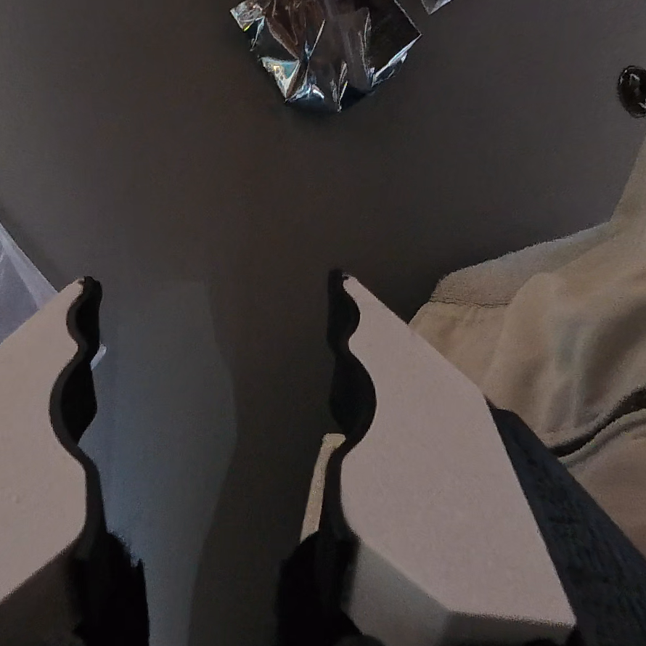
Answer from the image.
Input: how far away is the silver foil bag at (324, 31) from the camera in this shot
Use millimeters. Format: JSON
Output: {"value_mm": 292}
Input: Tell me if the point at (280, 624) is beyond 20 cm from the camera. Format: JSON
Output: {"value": true}
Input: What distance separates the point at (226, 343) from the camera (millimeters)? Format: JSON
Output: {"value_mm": 289}
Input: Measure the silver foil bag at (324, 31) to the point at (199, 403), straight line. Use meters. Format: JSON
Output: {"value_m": 0.19}
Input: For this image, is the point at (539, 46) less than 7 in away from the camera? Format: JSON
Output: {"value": false}
